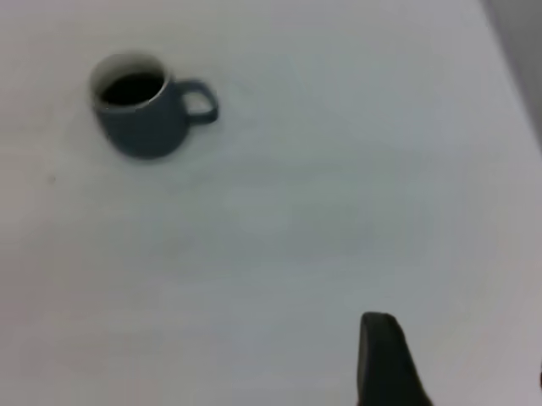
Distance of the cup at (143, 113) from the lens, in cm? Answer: Roughly 44.6 cm.
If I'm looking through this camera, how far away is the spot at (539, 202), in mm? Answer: Roughly 474 mm.
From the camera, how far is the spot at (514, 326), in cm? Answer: Roughly 42.3 cm.
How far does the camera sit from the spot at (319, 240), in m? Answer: Roughly 0.458 m.
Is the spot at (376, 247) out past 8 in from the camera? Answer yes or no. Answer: Yes.
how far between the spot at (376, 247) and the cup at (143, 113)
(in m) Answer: Roughly 0.234 m.
